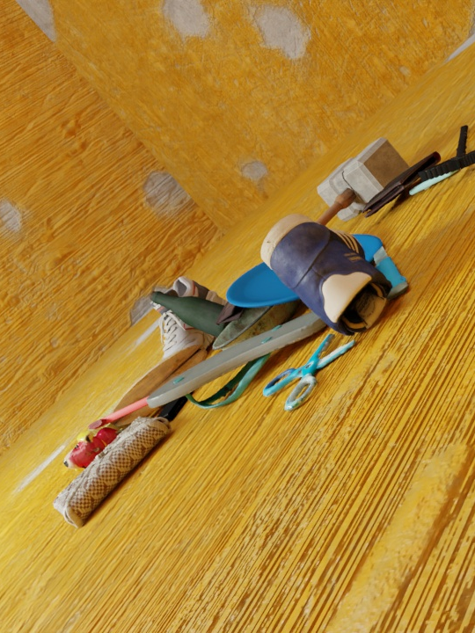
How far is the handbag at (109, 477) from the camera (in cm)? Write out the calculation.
Edge pixels: (161, 417), (64, 520)
Actual size across the view ≈ 19.7 cm
Size in the image = √((161 − 64)² + (520 − 417)²) = 141 px
Focal length ≈ 810 px
Depth = focal length × actual size / size in the image = 810 × 19.7 / 141 = 113.2 cm
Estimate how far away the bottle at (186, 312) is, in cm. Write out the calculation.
Edge pixels: (149, 295), (225, 327)
Actual size across the view ≈ 14.2 cm
Size in the image = √((225 − 149)² + (327 − 295)²) = 82 px
Depth = focal length × actual size / size in the image = 810 × 14.2 / 82 = 140.3 cm
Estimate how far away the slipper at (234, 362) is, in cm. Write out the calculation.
Edge pixels: (146, 399), (319, 318)
Actual size across the view ≈ 24.1 cm
Size in the image = √((319 − 146)² + (399 − 318)²) = 191 px
Depth = focal length × actual size / size in the image = 810 × 24.1 / 191 = 102.2 cm
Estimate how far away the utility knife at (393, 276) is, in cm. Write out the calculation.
Edge pixels: (381, 246), (399, 295)
Actual size across the view ≈ 6.0 cm
Size in the image = √((399 − 381)² + (295 − 246)²) = 52 px
Depth = focal length × actual size / size in the image = 810 × 6.0 / 52 = 93.5 cm
